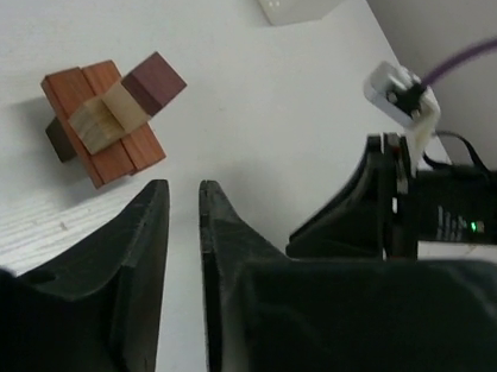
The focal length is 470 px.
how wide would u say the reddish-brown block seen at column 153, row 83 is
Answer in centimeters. 2.9
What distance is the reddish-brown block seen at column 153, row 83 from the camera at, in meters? 0.277
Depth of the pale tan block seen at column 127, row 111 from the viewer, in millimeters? 291
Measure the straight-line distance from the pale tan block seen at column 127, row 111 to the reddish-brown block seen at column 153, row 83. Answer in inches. 1.1
